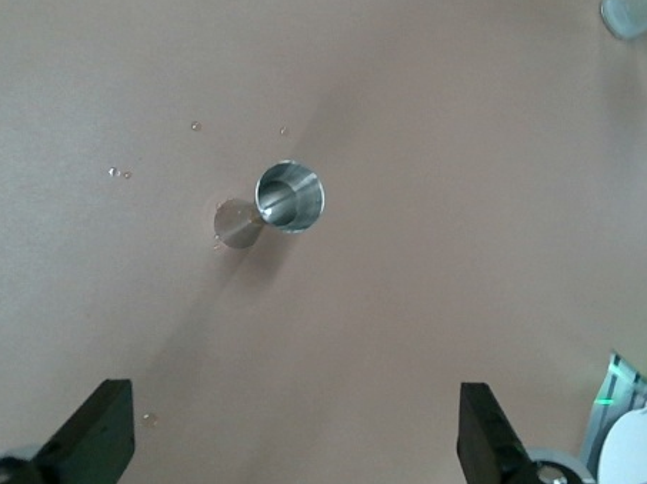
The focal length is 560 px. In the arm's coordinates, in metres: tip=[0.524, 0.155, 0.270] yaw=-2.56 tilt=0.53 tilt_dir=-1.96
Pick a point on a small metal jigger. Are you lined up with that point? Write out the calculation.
Small metal jigger: at (237, 223)
Going straight down, the gripper lands at: (157, 337)
Gap right in the picture ≈ 0.062 m
Gap up in the picture ≈ 0.090 m
Picture right, in the arm's axes = (cos(yaw), sin(yaw)) = (cos(-2.56), sin(-2.56)) = (-0.836, -0.549)
Picture up, in the arm's axes = (-sin(yaw), cos(yaw)) = (0.549, -0.836)
Move = gap right × picture right + gap up × picture up = 0.062 × (-0.836, -0.549) + 0.090 × (0.549, -0.836) = (-0.002, -0.109) m
New position = tip + move = (0.524, 0.155) + (-0.002, -0.109) = (0.522, 0.046) m
Length of the move = √((-0.002)² + (-0.109)²) = 0.109 m
Lined up (within 0.02 m)? 0.109 ≥ 0.02, so no
